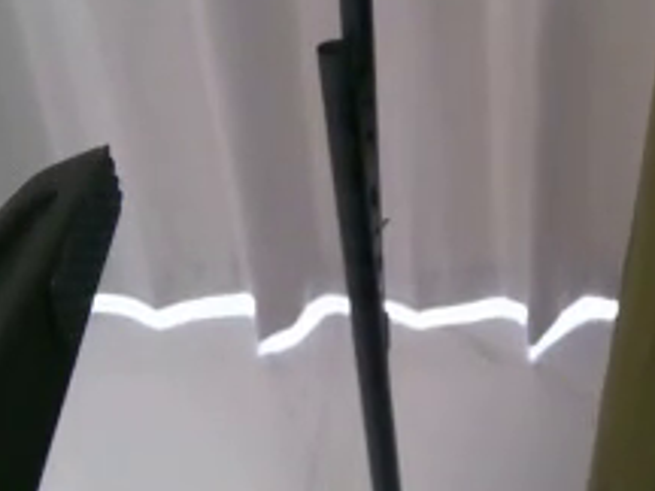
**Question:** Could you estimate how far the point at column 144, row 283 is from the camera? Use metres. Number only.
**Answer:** 1.59

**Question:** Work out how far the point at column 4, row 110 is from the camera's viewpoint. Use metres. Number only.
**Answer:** 1.42

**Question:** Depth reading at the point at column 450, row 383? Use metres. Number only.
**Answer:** 1.42

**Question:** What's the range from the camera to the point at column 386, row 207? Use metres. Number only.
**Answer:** 1.47

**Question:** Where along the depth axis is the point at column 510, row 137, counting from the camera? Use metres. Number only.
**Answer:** 1.35

